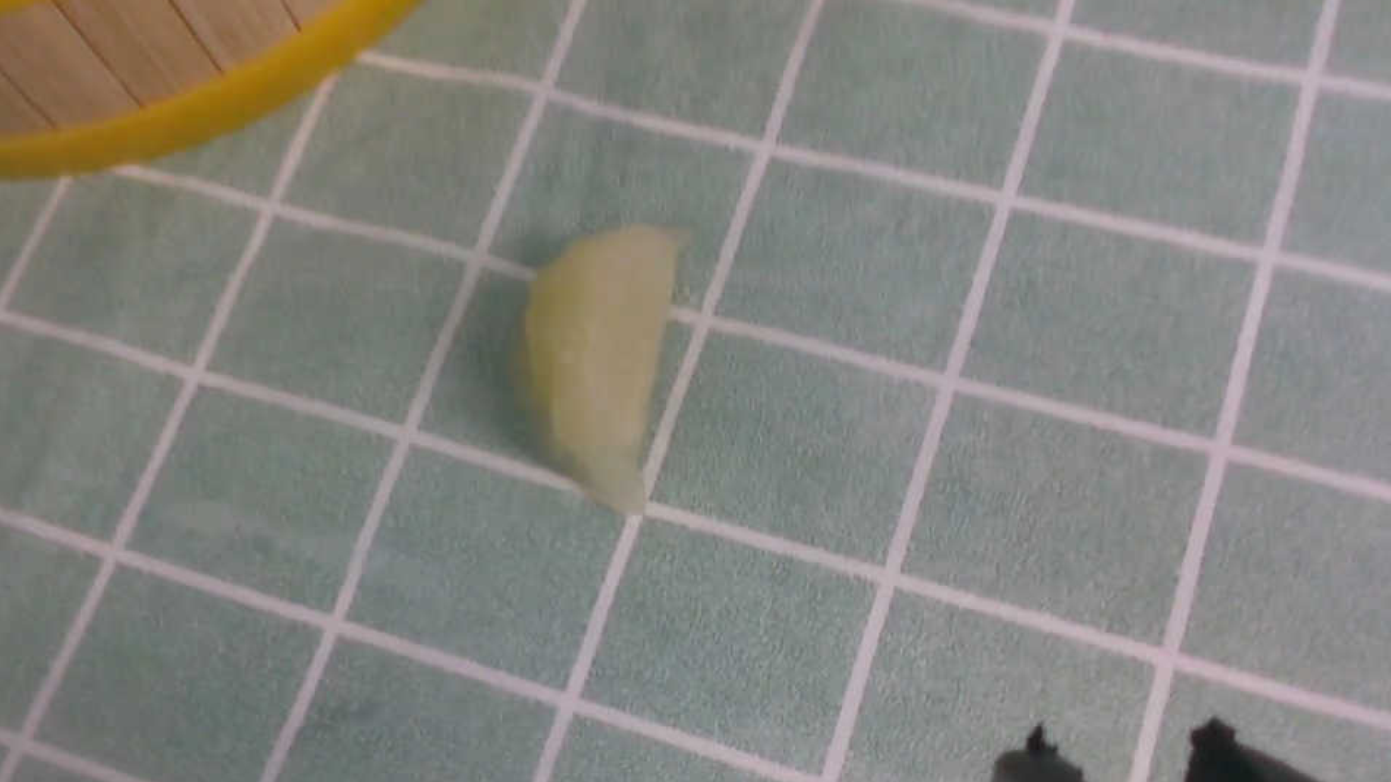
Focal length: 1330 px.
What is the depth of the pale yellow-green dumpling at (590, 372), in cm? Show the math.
Real size ≈ 4.7 cm
Edge pixels: (574, 478), (613, 229)
Apparent size = sqrt((613 - 574)^2 + (478 - 229)^2) = 252 px
Distance from the camera = focal length * real size / apparent size = 1330 * 4.7 / 252 = 24.8 cm
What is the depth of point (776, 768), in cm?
23.4
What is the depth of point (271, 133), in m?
0.288
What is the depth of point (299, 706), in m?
0.250
